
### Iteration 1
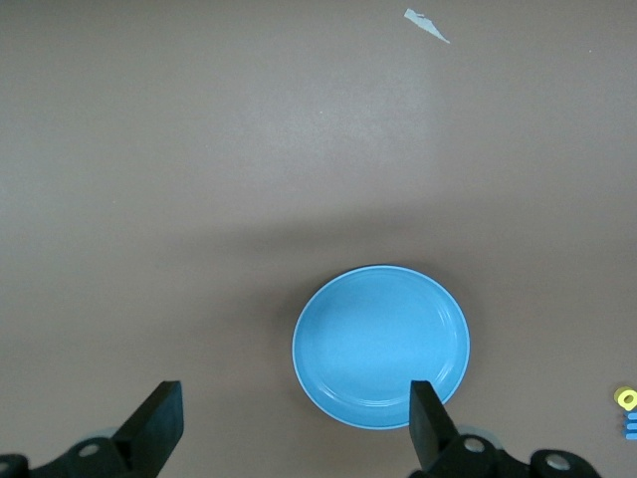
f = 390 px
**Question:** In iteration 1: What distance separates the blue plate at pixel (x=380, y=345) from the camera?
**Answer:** 0.447 meters.


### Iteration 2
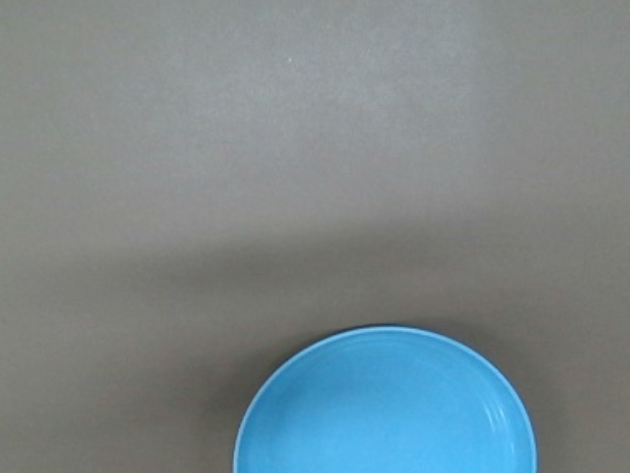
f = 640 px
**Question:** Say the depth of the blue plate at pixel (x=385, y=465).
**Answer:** 0.427 meters.

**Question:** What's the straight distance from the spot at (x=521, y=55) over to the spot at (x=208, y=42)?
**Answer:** 0.191 meters.


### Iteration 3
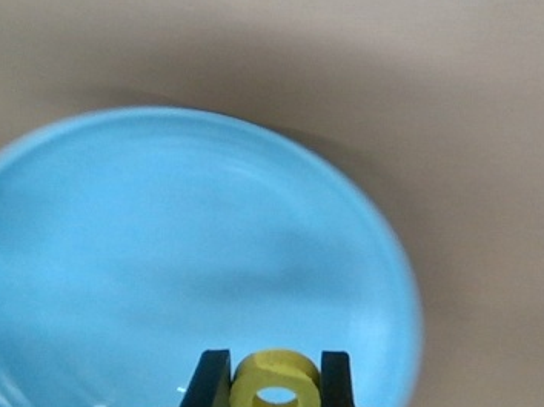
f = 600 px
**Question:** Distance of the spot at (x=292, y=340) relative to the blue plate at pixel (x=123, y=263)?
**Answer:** 0.081 meters.

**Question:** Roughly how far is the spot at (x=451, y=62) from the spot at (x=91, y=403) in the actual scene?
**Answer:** 0.217 meters.

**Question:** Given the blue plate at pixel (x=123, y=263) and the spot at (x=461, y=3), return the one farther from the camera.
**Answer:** The blue plate at pixel (x=123, y=263).

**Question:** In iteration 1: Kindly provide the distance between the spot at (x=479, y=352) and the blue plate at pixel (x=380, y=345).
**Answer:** 0.118 meters.

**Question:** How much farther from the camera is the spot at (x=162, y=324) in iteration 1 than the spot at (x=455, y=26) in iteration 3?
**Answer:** 0.227 meters.

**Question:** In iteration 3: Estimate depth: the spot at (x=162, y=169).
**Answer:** 0.243 meters.

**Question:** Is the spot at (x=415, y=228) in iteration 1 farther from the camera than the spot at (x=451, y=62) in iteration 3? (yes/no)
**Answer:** Yes.

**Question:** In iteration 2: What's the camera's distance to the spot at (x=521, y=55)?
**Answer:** 0.403 meters.

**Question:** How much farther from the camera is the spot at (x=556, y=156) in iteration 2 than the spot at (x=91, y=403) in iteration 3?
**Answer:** 0.129 meters.

